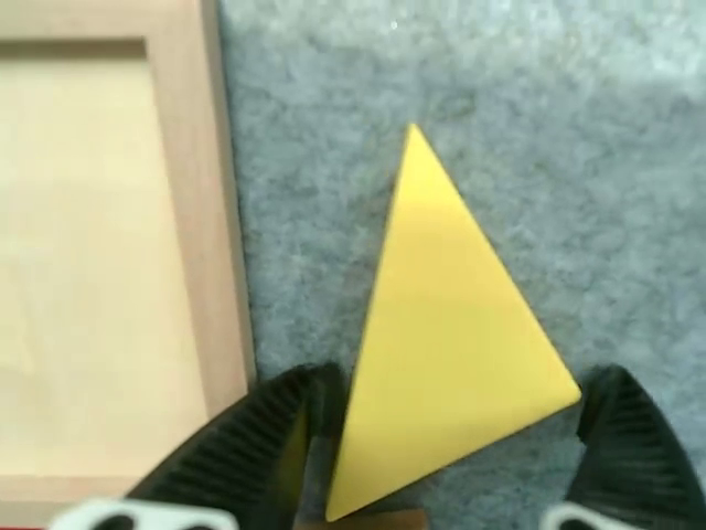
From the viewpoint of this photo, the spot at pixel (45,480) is 12 cm away.
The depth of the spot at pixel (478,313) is 10 cm.
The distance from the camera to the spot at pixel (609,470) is 8 cm.
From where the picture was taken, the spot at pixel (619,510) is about 7 cm away.
